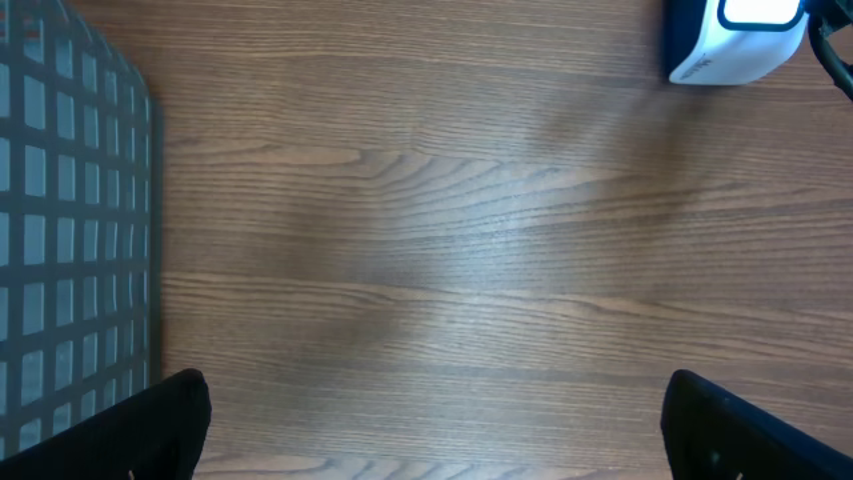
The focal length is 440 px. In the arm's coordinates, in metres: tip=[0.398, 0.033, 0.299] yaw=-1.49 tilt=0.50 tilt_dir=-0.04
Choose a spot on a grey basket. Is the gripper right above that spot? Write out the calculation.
Grey basket: at (81, 144)
Where the gripper would land: (405, 290)
Offset right in the picture ≈ -0.203 m
Offset up in the picture ≈ 0.097 m
Picture right, in the arm's axes = (cos(yaw), sin(yaw)) = (cos(-1.49), sin(-1.49)) = (0.081, -0.997)
Picture up, in the arm's axes = (-sin(yaw), cos(yaw)) = (0.997, 0.081)
Move = offset right × picture right + offset up × picture up = -0.203 × (0.081, -0.997) + 0.097 × (0.997, 0.081) = (0.080, 0.210) m
Goal = tip + move = (0.398, 0.033) + (0.080, 0.210) = (0.478, 0.243) m
Length of the move = √(0.080² + 0.210²) = 0.225 m
Lined up (within 0.02 m)? 0.225 ≥ 0.02, so no
